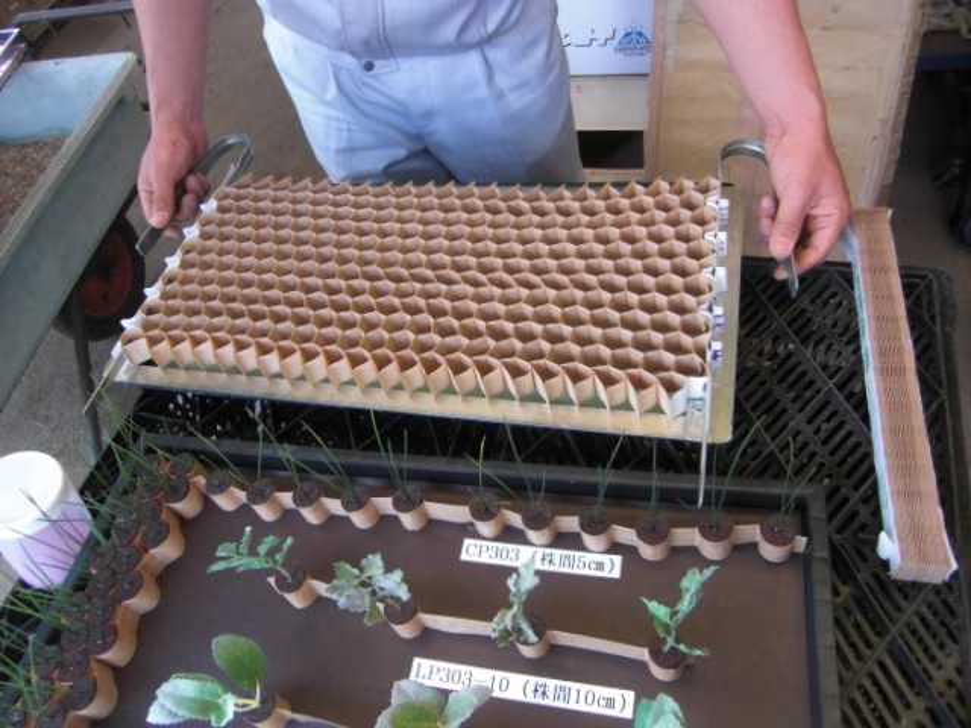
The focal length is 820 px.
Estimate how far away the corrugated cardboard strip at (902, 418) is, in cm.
74.9
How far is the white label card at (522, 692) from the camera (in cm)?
72.1
